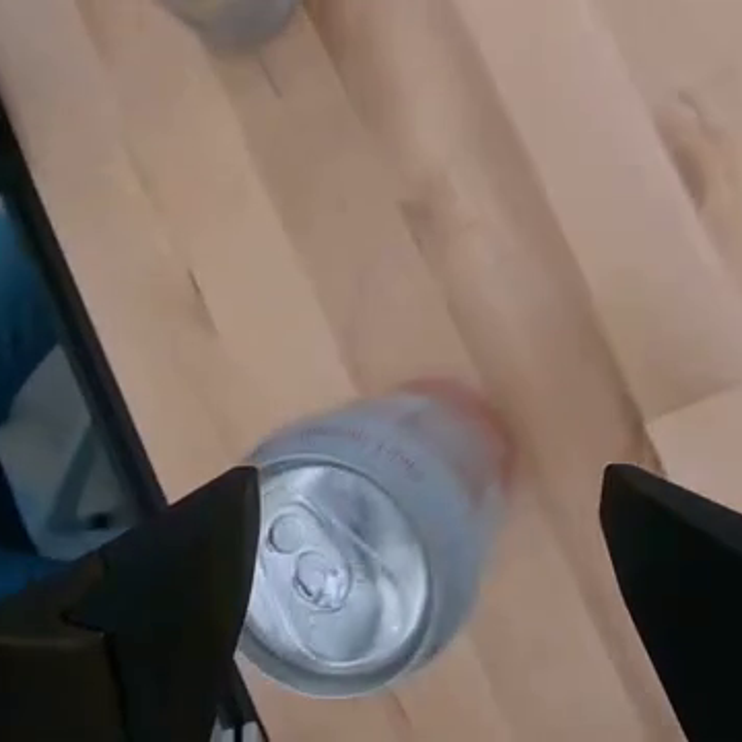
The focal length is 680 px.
My fingers need to get to the can at (349,557). Left or right, up or down, forward or back, by how much each? Left: 0.6 inches, down: 1.3 inches, forward: 1.1 inches.
